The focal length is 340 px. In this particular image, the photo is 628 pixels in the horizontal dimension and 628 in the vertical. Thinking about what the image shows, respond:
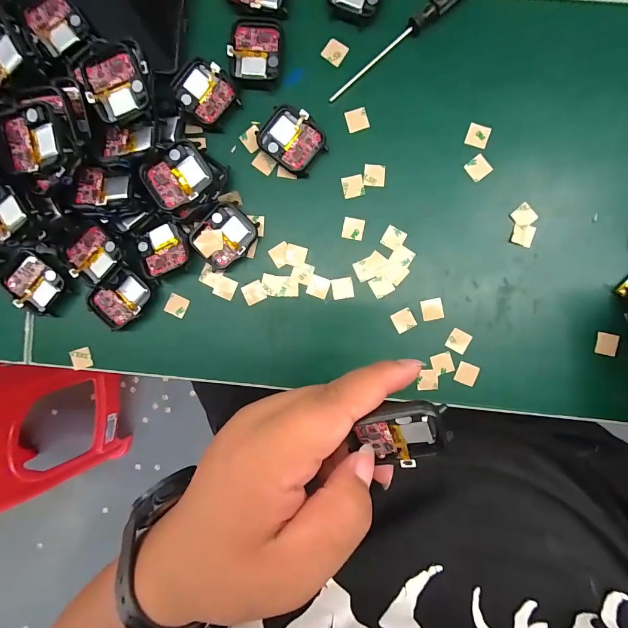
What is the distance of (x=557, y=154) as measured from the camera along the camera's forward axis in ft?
0.809

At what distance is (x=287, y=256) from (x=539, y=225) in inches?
7.31

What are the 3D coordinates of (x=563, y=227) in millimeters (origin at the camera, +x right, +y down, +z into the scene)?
(184, -64, 250)

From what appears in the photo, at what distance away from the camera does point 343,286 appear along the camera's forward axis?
0.254 metres

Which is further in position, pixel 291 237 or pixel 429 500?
pixel 291 237

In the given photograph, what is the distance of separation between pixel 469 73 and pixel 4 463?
0.916m

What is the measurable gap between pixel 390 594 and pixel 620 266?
0.269 m

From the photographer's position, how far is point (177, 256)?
9.71 inches

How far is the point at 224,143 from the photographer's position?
25.3cm

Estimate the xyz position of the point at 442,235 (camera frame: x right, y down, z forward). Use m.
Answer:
(0.096, -0.058, 0.252)

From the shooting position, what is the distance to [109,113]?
22.6 cm

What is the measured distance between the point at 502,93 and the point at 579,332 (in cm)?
18.3

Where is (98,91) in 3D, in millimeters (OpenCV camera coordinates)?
(-140, -145, 221)

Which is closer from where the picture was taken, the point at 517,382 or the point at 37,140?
the point at 37,140

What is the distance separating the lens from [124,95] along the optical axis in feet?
0.733

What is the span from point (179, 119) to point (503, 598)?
349mm

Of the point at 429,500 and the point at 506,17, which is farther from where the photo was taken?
the point at 506,17

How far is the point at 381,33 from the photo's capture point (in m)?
0.245

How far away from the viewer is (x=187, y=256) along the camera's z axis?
0.804 feet

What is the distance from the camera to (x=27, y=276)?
253 millimetres

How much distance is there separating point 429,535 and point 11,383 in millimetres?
759
